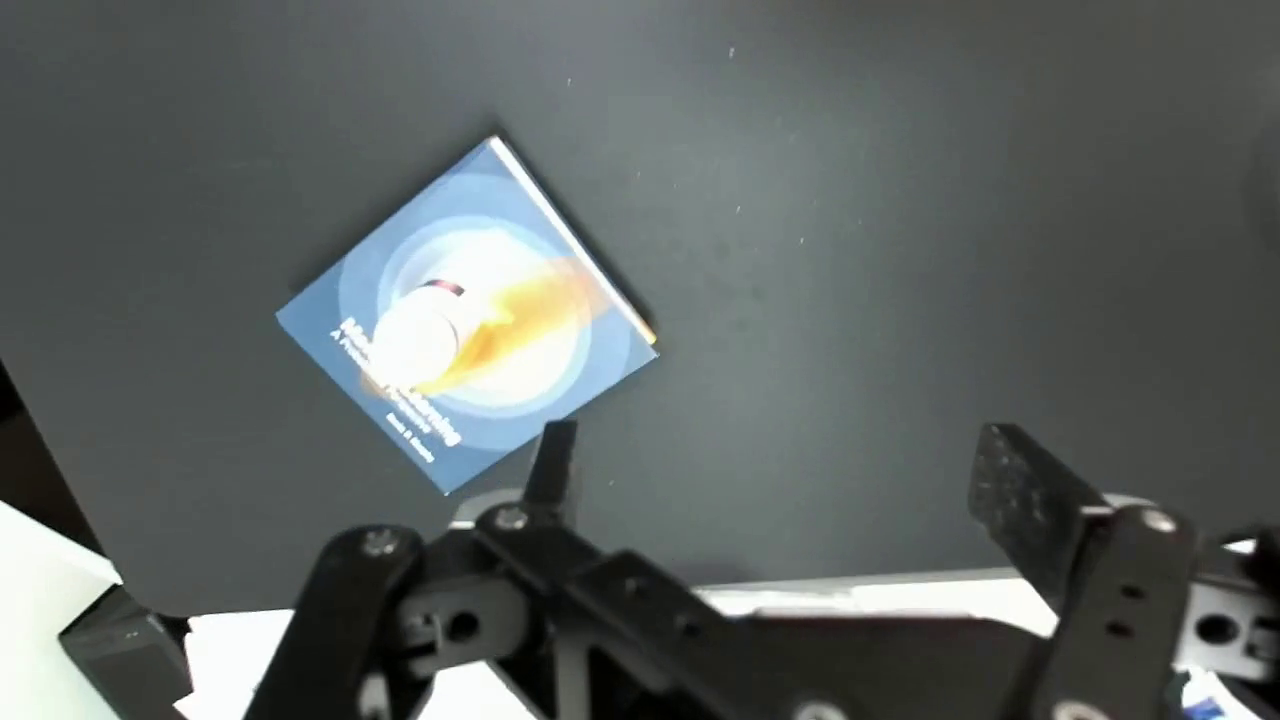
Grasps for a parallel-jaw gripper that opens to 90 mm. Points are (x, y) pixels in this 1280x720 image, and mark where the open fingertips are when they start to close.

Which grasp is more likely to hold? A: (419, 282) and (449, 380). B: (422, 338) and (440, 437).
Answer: A

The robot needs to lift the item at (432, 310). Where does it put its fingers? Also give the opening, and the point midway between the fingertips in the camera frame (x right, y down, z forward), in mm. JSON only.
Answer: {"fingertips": [[381, 298], [463, 370]], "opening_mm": 76, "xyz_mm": [-158, -20, 522]}

